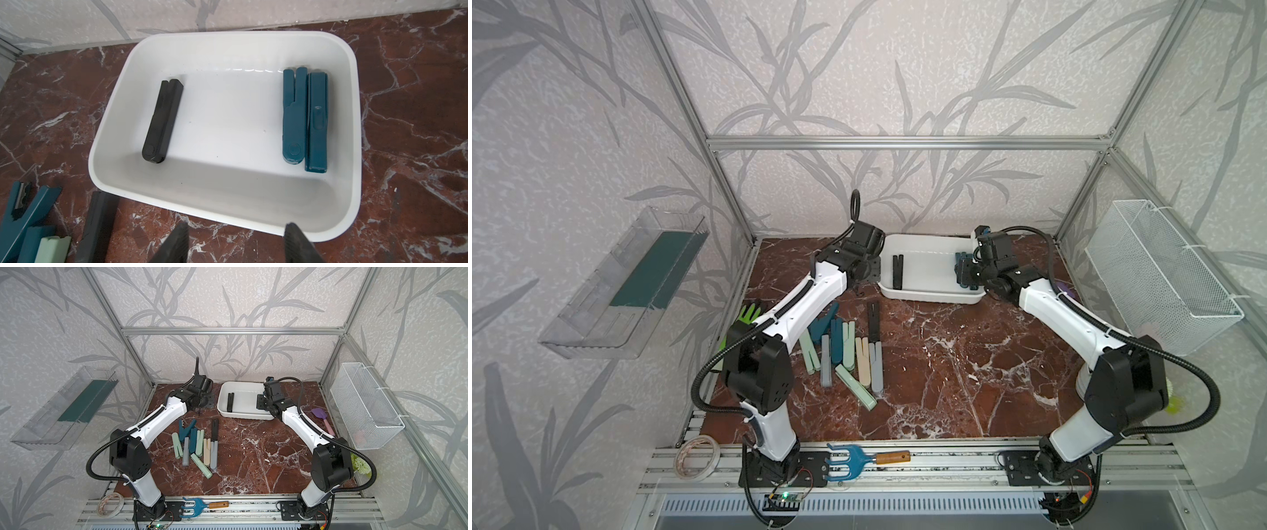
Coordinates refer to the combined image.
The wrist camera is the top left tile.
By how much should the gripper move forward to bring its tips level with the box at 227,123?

8.8 in

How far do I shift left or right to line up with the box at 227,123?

0.6 in left

